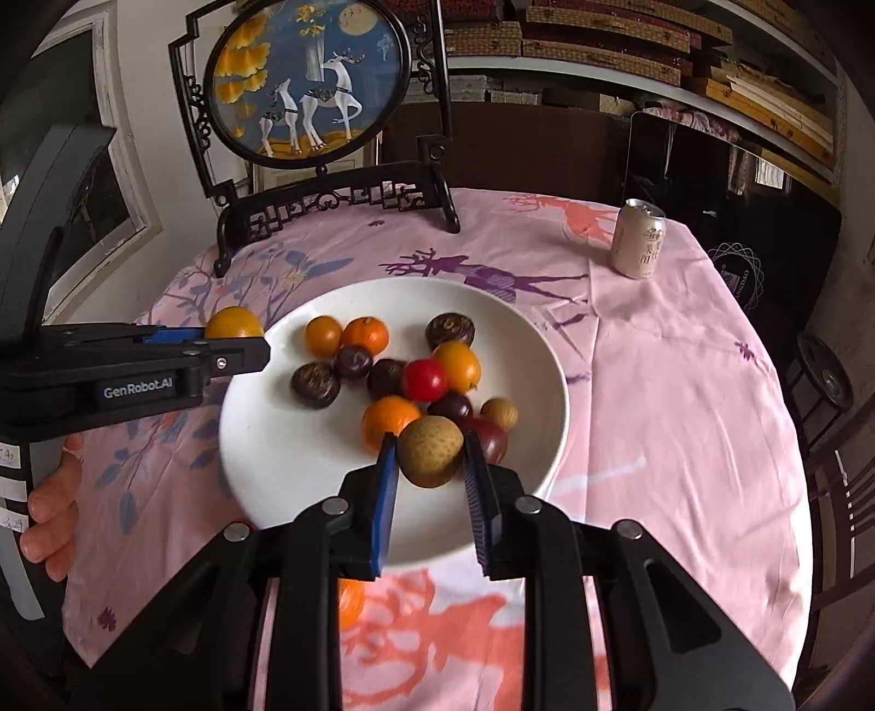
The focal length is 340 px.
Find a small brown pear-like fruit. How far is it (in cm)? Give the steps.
Location: (430, 452)
Opposite edges: (430, 415), (430, 488)
Span in the image = 488 − 415 = 73 px
Physical span ≈ 2.5 cm
Depth = focal length × physical span ÷ span in the image = 340 × 2.5 ÷ 73 = 11.6 cm
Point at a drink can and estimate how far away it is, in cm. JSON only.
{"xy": [639, 239], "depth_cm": 32.5}
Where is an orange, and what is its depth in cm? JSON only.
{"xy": [350, 602], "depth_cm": 13.9}
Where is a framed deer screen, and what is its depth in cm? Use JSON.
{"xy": [322, 124], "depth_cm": 38.3}
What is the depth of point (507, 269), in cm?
37.5
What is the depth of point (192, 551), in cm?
17.1
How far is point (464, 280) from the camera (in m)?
0.360
